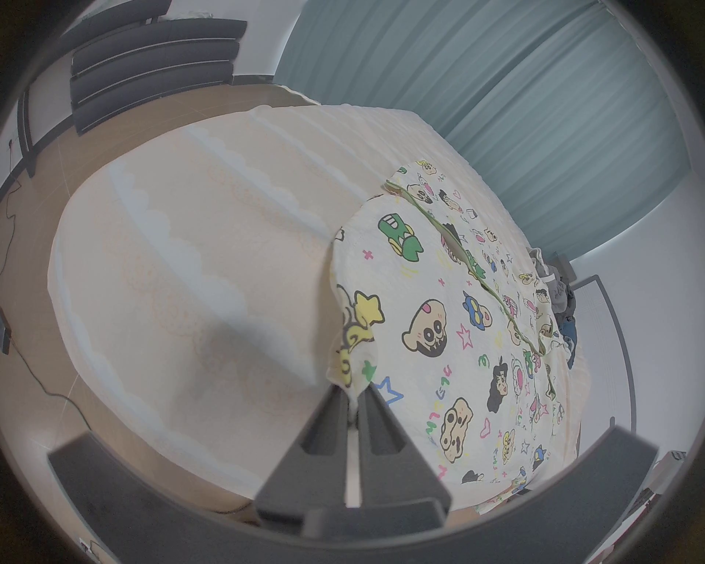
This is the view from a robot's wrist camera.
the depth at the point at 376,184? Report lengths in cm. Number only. 19
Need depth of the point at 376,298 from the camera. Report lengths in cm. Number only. 11
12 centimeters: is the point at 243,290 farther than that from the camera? no
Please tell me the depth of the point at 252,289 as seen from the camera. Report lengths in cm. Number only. 8
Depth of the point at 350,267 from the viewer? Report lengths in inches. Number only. 4
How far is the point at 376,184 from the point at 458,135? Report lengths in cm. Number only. 147
